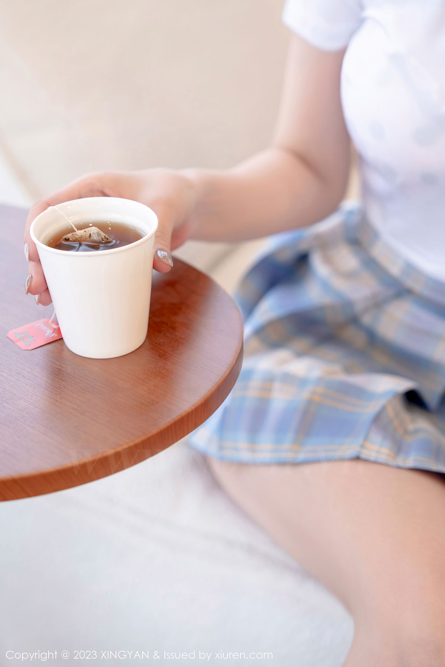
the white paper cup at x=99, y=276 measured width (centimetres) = 6.4
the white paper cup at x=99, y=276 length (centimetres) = 9.9
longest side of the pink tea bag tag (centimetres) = 3.4
